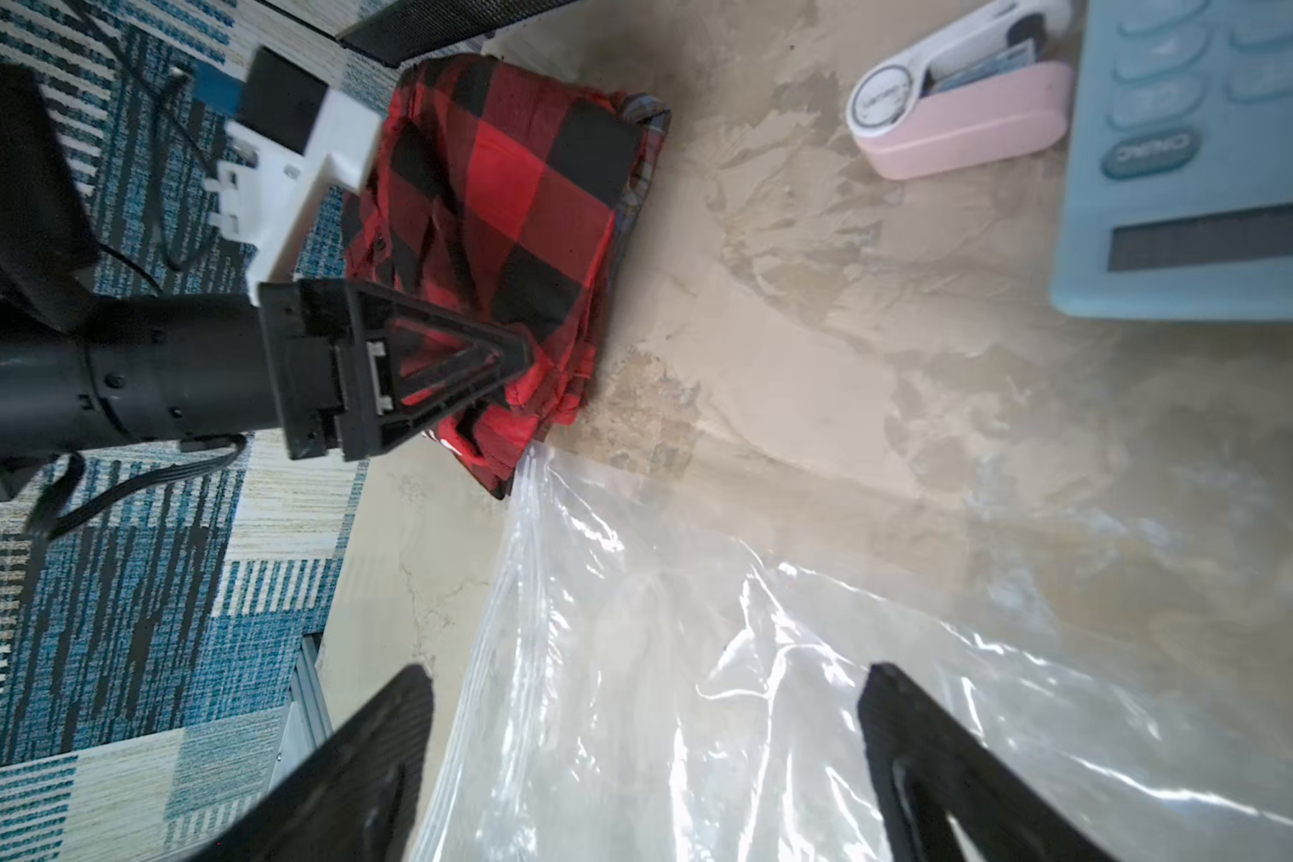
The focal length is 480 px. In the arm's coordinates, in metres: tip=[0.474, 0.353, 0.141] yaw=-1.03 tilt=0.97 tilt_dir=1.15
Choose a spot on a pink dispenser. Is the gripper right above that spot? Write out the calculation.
Pink dispenser: pixel (957, 95)
Where the gripper would land: (853, 641)
Gap right in the image ~ 0.065 m
Gap up in the image ~ 0.170 m
Image right, in the arm's axes = (cos(yaw), sin(yaw)) = (cos(-1.03), sin(-1.03)) = (0.515, -0.857)
Image up, in the arm's axes = (-sin(yaw), cos(yaw)) = (0.857, 0.515)
Move = gap right * image right + gap up * image up = 0.065 * (0.515, -0.857) + 0.170 * (0.857, 0.515) = (0.179, 0.032) m
Target = tip + move = (0.474, 0.353) + (0.179, 0.032) = (0.653, 0.385) m
Distance to move = sqrt(0.179**2 + 0.032**2) = 0.182 m
Lined up (within 0.02 m)? 0.182 >= 0.02, so no
